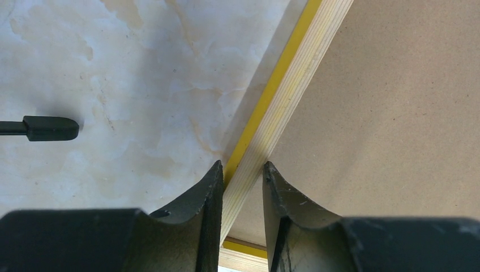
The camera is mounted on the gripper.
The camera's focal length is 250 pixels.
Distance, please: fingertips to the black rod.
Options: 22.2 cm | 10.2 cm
10.2 cm
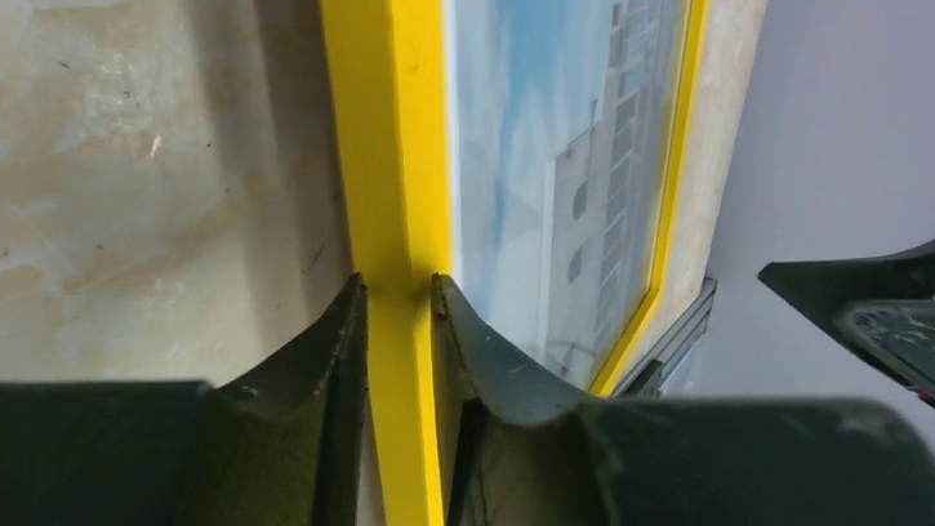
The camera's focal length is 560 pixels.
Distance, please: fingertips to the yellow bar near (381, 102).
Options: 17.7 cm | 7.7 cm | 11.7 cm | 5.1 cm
5.1 cm
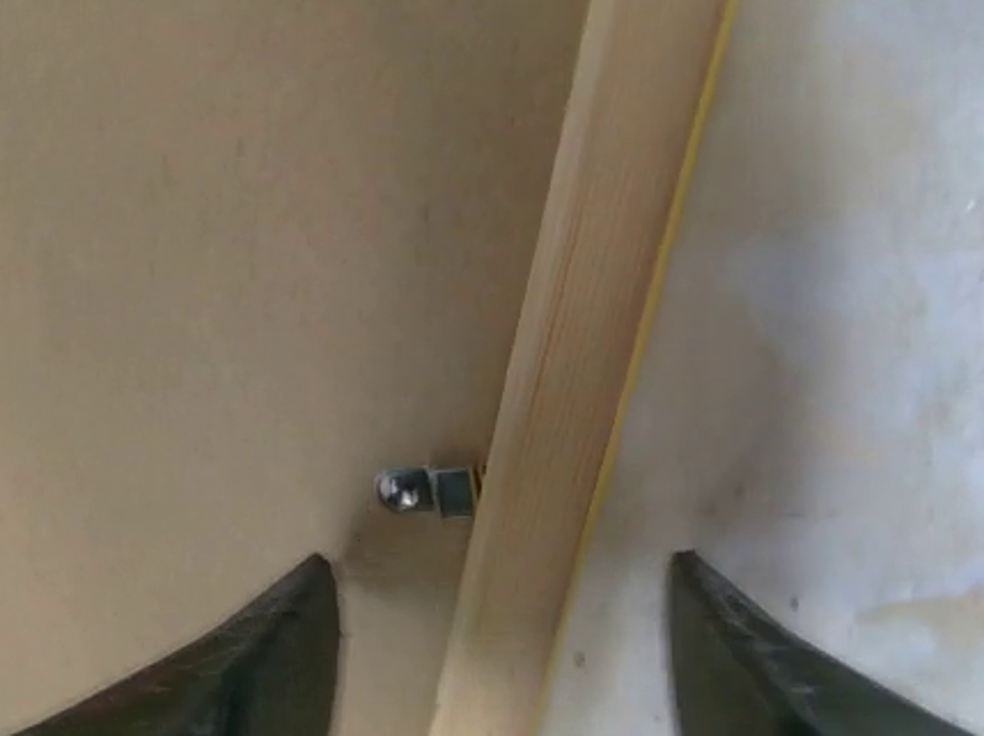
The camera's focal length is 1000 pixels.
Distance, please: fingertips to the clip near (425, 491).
1.8 cm
